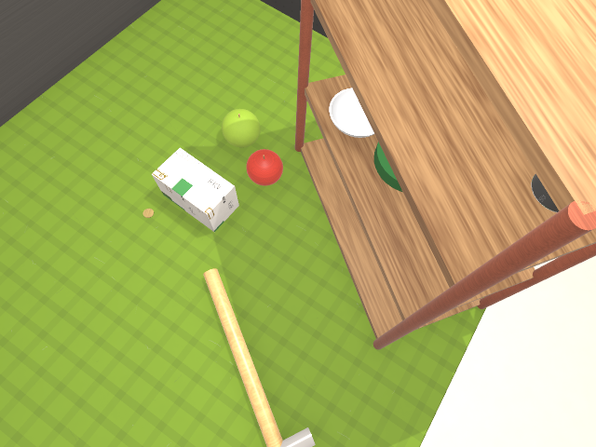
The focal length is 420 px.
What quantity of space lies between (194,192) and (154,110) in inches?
10.75

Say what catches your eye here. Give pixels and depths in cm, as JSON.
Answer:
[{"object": "box", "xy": [196, 189], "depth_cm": 73.3}]

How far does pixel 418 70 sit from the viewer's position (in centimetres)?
48.4

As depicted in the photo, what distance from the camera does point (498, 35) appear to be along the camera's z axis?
0.877 ft

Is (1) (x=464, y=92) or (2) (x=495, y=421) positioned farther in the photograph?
(2) (x=495, y=421)

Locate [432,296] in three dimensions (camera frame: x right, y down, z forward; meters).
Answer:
(0.184, 0.100, 0.556)

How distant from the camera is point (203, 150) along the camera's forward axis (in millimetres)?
858

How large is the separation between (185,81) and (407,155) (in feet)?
2.139

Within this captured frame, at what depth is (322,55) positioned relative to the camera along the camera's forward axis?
97.2 cm

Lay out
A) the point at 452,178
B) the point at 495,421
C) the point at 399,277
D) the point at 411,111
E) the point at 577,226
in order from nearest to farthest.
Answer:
the point at 577,226 < the point at 452,178 < the point at 411,111 < the point at 399,277 < the point at 495,421

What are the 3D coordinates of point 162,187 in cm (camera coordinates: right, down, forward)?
(-24.3, -6.5, 77.0)

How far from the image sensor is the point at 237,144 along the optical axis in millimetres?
828

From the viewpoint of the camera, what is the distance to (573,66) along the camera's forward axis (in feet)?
0.851

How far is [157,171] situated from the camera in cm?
74.4

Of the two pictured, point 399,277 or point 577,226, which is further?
point 399,277

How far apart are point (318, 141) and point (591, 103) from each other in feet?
2.086

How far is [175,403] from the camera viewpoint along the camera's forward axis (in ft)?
2.204

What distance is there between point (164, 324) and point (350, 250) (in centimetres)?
34.8
